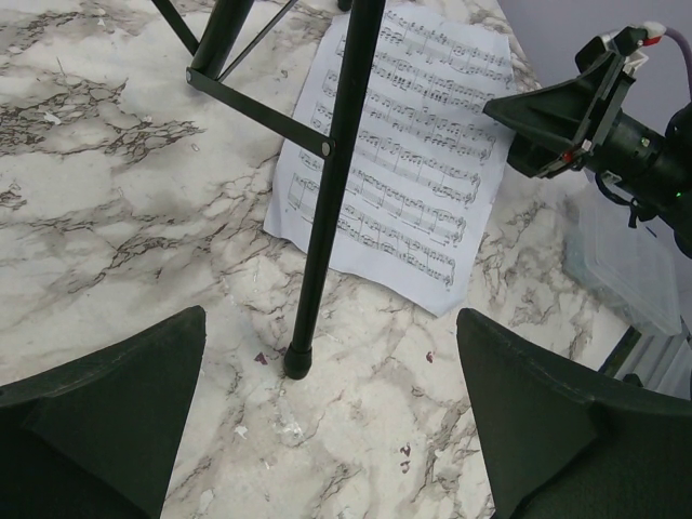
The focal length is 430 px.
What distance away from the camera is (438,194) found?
41.2 cm

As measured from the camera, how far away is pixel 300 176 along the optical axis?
344mm

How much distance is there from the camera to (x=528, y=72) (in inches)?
25.02

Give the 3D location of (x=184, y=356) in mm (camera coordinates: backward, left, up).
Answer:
(-130, 51, -28)

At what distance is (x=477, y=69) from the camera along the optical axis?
0.421 meters

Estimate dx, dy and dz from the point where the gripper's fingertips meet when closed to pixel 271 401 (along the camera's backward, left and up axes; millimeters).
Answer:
(-130, 45, -71)

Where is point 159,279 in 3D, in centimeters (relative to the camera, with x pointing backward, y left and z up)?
(-26.3, 11.8, -0.9)

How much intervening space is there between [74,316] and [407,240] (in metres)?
0.262

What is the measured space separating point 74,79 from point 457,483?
0.405 meters

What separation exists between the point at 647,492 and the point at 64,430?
0.095m

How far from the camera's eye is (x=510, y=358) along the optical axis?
10.0 cm

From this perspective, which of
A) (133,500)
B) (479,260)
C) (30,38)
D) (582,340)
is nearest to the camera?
(133,500)

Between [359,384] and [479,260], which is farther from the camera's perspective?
[479,260]

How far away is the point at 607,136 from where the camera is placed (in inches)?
14.62

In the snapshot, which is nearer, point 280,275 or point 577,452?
point 577,452

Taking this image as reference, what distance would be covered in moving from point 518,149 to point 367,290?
214mm

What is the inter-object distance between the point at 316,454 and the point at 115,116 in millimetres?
262

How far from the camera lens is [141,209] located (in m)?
0.269

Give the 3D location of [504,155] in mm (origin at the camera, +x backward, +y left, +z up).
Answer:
(-413, -151, 107)

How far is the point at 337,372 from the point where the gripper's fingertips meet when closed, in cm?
17.4

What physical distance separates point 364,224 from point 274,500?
0.715 feet

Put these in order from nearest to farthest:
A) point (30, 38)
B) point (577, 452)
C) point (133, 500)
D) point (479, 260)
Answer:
point (577, 452) < point (133, 500) < point (30, 38) < point (479, 260)

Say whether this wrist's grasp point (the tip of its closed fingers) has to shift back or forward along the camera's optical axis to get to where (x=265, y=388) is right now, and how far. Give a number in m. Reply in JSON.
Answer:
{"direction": "forward", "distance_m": 0.130}

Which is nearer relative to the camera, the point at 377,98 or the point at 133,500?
the point at 133,500

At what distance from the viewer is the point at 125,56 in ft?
0.958

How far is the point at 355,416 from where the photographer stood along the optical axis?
31.0cm

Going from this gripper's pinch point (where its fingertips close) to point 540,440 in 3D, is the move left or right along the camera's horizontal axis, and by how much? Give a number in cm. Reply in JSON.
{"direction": "right", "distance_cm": 4.5}
